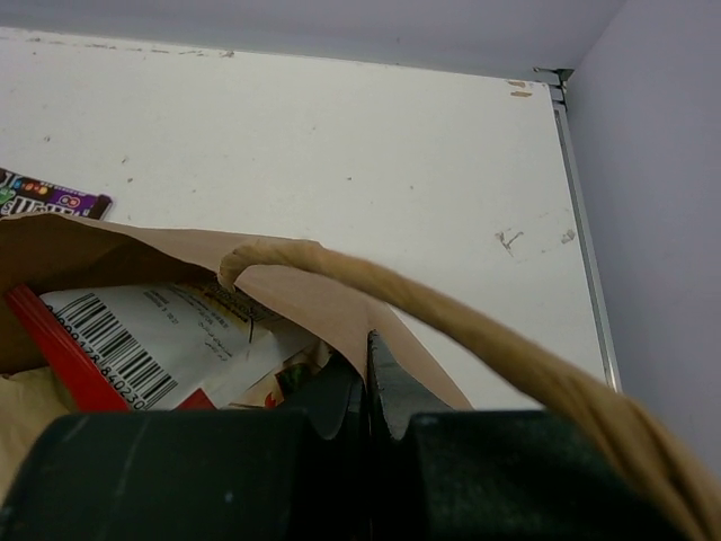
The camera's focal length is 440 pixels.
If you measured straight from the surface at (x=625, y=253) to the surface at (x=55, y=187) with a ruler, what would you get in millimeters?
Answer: around 650 mm
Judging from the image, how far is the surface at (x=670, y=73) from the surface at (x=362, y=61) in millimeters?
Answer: around 371 mm
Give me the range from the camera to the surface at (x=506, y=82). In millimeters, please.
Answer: around 624 mm
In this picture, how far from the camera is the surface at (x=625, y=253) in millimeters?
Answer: around 530 mm
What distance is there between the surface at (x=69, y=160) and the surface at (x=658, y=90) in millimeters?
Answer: around 670 mm
